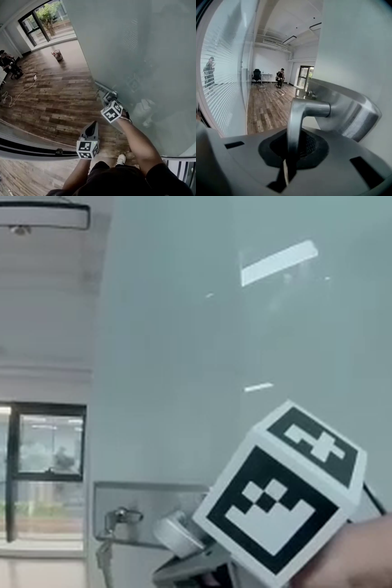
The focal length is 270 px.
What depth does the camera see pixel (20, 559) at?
Approx. 225 centimetres
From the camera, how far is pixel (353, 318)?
Approx. 71 centimetres
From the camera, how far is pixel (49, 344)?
Approx. 290 centimetres
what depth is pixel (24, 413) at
Approx. 297 centimetres
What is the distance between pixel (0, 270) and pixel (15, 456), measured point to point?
Approx. 227 centimetres
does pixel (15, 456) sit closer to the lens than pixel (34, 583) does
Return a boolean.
False
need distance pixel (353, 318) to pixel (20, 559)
Approx. 344 centimetres
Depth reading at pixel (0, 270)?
Approx. 278 centimetres
